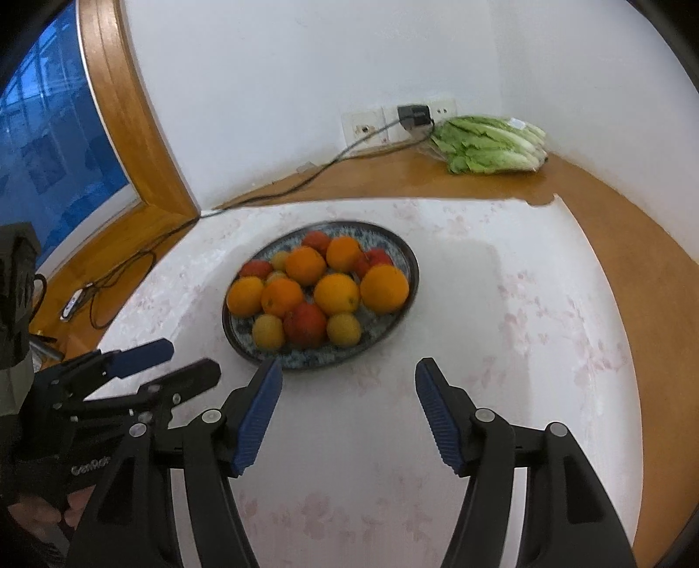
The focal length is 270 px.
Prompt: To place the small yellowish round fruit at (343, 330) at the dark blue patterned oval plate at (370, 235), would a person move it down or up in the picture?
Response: up

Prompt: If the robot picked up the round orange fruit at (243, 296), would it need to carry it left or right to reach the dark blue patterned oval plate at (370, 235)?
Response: right

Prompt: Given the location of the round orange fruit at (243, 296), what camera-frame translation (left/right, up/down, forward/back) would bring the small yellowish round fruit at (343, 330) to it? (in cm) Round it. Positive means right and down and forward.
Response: -8, -2, +3

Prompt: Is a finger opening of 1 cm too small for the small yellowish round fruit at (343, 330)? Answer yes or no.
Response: Yes.

